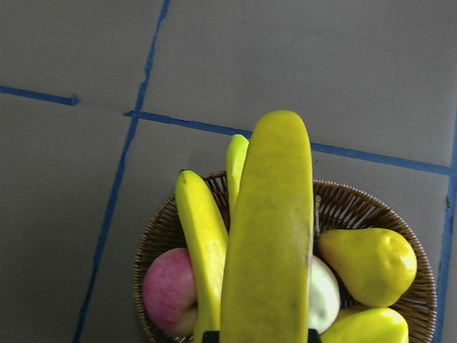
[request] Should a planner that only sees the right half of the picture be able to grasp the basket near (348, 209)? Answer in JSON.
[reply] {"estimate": "yes"}
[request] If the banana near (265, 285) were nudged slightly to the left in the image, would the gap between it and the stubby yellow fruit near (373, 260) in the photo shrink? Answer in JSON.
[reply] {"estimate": "no"}
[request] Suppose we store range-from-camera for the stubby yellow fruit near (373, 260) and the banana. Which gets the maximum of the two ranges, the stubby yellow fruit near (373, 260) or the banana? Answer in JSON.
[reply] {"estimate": "the stubby yellow fruit"}
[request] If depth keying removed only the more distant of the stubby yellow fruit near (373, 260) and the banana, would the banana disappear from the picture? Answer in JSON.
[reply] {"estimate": "no"}
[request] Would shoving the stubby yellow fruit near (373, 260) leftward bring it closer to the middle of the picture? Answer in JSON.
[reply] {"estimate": "yes"}
